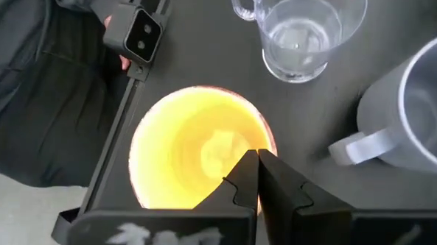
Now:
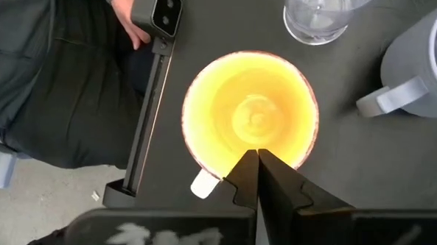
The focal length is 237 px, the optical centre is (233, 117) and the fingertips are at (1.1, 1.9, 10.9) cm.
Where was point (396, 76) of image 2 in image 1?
[371, 121]
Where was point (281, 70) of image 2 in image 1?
[242, 110]
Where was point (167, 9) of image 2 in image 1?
[144, 34]
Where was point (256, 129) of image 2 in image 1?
[221, 168]
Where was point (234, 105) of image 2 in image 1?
[202, 140]
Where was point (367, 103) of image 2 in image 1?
[337, 149]
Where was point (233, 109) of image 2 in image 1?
[201, 144]
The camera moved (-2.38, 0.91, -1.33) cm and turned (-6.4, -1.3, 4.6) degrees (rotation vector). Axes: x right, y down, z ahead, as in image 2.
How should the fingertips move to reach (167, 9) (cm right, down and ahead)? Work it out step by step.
Match in image 1: (144, 34)
Lens distortion: small
With the camera's turn undone = (144, 34) rotated by (6.4, 1.3, -4.6) degrees = (139, 11)
Shift in x = 139 − 167 = -28 px
Pixels from centre = 139 − 233 = -94 px
Depth = (focal length × move right − pixels from centre × move ahead) / shift = (237 × (-2.38) − (-94) × (-1.33)) / (-28) = (-564.06 − 125.02) / (-28) = -689.08 / (-28) = 24.6 cm
Right of the camera = (x − centre x) × depth / focal length = (167 − 233) × 24.6 / 237 = -6.9 cm
Down from the camera = (y − centre y) × depth / focal length = (9 − 117) × 24.6 / 237 = -11.2 cm
From the fingertips = (right, down, depth) − fingertips = (-6.9, -11.2, 24.6) − (1.1, 1.9, 10.9) = (-8.0, -13.1, 13.7) cm
Between the fingers? no
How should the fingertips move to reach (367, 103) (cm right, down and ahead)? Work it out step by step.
Match in image 1: (337, 149)
Lens distortion: small
With the camera's turn undone = (337, 149) rotated by (6.4, 1.3, -4.6) degrees = (344, 114)
Shift in x = 344 − 367 = -23 px
Pixels from centre = 344 − 233 = 111 px
Depth = (focal length × move right − pixels from centre × move ahead) / shift = (237 × (-2.38) − 111 × (-1.33)) / (-23) = (-564.06 − (-147.63)) / (-23) = -416.43 / (-23) = 18.1 cm
Right of the camera = (x − centre x) × depth / focal length = (367 − 233) × 18.1 / 237 = 10.2 cm
Down from the camera = (y − centre y) × depth / focal length = (103 − 117) × 18.1 / 237 = -1.1 cm
From the fingertips = (right, down, depth) − fingertips = (10.2, -1.1, 18.1) − (1.1, 1.9, 10.9) = (9.1, -3.0, 7.2) cm
Between the fingers? no
